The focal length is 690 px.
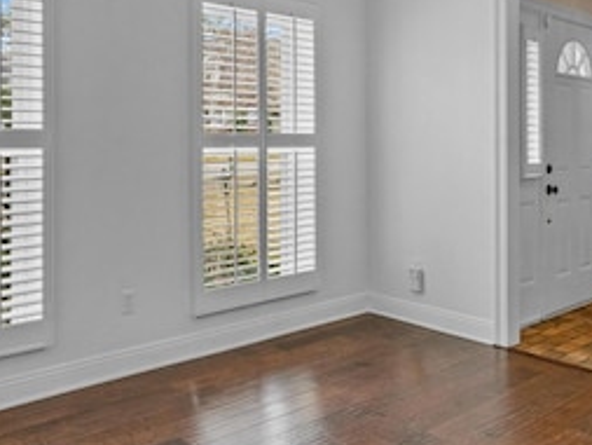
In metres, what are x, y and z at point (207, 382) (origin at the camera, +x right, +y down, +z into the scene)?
(-0.48, 0.85, 3.88)

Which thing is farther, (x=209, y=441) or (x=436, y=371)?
(x=436, y=371)

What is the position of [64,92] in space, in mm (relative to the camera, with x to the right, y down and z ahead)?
(-1210, -686, 3519)

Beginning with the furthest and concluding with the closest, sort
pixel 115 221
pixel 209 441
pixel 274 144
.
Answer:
pixel 274 144 > pixel 115 221 > pixel 209 441

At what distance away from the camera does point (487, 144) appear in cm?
443

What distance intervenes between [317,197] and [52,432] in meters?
2.33

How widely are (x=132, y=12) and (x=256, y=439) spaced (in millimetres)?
2313

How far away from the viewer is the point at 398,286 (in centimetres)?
515

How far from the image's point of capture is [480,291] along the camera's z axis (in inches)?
182

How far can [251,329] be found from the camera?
4582 millimetres

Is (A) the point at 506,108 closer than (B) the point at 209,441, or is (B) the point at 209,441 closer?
(B) the point at 209,441

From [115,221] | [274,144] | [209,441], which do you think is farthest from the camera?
[274,144]

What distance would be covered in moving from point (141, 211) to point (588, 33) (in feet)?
12.6

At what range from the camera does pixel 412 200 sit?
4977mm

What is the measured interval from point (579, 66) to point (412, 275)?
2.13 m

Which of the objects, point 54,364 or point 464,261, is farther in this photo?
point 464,261

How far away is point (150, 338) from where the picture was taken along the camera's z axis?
4.07 metres

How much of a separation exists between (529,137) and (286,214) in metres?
1.78

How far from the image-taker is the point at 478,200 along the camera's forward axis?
4.54 metres

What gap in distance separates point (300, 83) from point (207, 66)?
0.80m

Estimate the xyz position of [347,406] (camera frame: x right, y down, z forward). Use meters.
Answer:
(0.26, 0.89, 3.57)

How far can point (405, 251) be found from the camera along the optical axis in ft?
16.6

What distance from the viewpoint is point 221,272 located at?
4.33 metres
